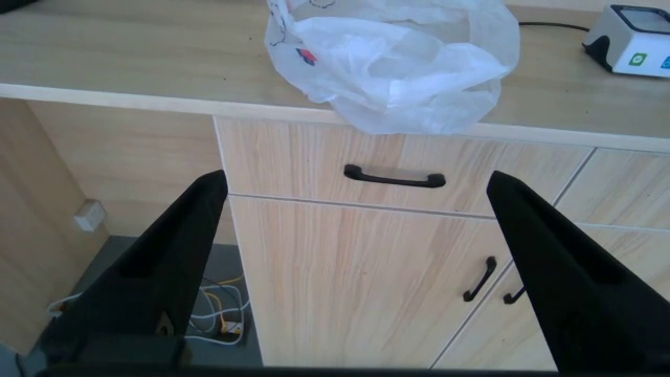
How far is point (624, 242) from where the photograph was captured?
50.2cm

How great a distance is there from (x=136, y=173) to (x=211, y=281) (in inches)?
17.19

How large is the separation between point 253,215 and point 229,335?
0.742 meters

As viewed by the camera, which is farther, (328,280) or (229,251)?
(229,251)

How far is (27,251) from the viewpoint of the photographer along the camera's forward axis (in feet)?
3.343

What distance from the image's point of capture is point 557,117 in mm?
395

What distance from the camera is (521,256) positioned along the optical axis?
0.350 ft

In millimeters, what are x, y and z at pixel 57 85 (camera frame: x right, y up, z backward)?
(-320, 131, -392)

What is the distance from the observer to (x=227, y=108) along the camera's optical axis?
38.5 centimetres

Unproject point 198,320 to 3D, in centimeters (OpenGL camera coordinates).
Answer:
(-43.9, -40.2, -111.1)

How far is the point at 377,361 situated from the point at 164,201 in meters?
0.845

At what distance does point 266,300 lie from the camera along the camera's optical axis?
0.683 meters

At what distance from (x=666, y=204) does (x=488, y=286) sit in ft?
0.892

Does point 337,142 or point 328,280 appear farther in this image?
point 328,280

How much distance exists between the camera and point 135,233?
1.299 metres

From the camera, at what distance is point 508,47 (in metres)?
0.369

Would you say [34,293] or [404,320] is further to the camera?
[34,293]
